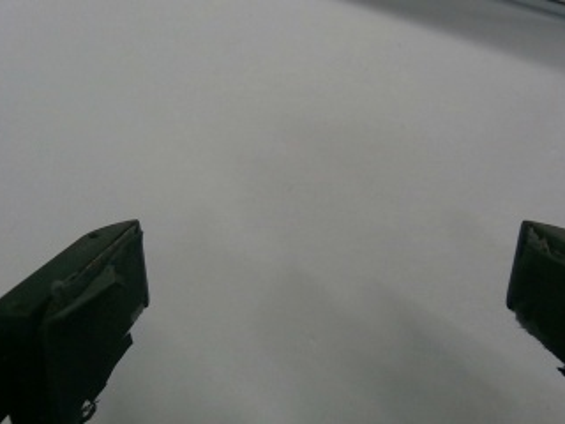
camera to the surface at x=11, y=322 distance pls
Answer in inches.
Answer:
~2.3 in
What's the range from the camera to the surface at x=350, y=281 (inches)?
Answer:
~5.3 in
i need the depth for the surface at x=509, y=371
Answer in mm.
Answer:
~115 mm
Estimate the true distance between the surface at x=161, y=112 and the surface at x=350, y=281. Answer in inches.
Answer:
~4.8 in
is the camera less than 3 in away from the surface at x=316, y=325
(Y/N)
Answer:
N
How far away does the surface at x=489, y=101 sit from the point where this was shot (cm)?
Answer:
~17.1 cm
